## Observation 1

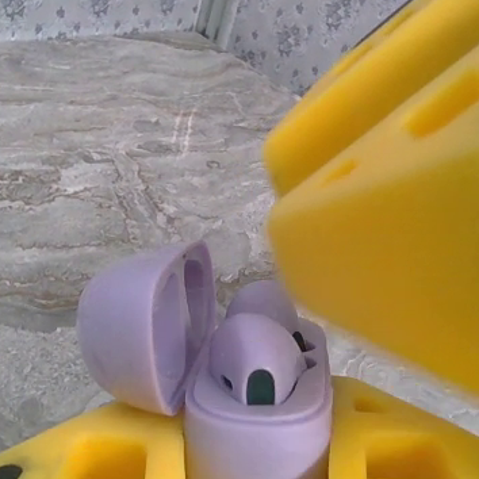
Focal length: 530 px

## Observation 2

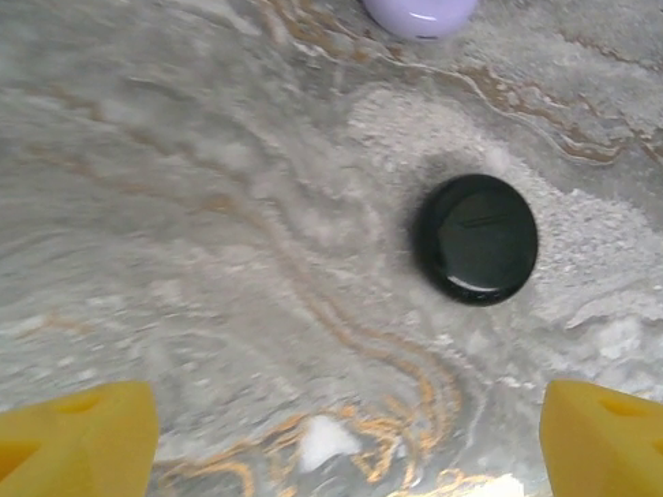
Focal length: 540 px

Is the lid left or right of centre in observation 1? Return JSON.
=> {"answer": "left"}
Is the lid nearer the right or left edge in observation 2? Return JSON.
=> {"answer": "right"}
